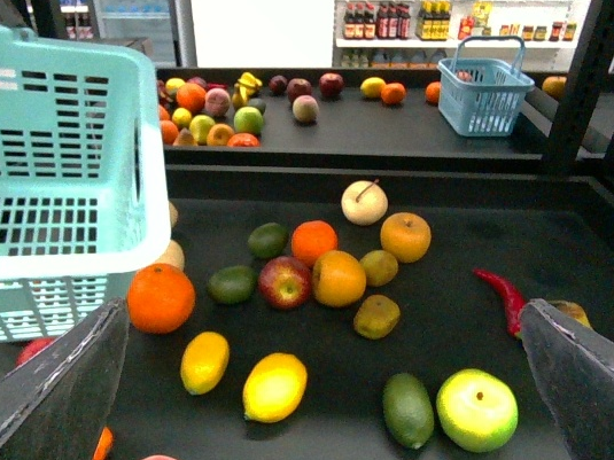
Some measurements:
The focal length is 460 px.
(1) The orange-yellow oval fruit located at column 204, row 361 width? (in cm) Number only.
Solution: 5.8
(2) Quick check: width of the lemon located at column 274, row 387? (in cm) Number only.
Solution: 7.4
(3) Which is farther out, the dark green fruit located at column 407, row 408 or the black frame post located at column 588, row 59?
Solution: black frame post
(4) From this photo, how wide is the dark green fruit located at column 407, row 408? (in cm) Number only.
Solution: 5.5
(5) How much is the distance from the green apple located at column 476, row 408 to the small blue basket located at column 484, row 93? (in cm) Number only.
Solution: 101.2
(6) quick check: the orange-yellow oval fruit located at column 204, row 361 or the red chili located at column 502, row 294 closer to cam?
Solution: orange-yellow oval fruit
